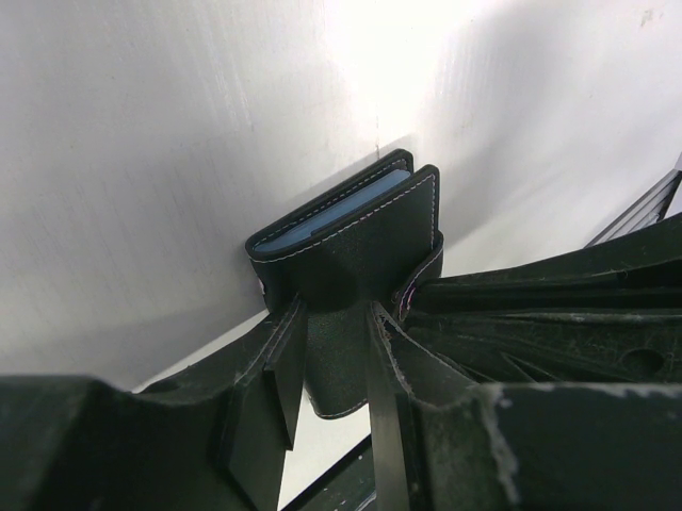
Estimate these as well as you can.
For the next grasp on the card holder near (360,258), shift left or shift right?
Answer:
Right
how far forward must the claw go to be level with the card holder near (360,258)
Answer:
0.013 metres
